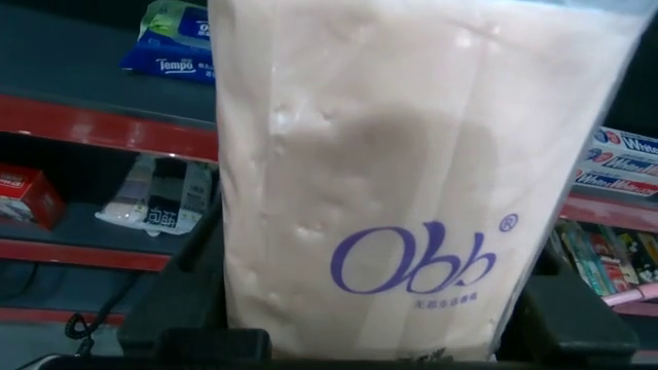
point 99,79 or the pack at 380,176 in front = pack at 380,176
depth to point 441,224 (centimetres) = 6.2
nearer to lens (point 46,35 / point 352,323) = point 352,323
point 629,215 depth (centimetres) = 51.0
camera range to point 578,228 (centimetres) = 99.8
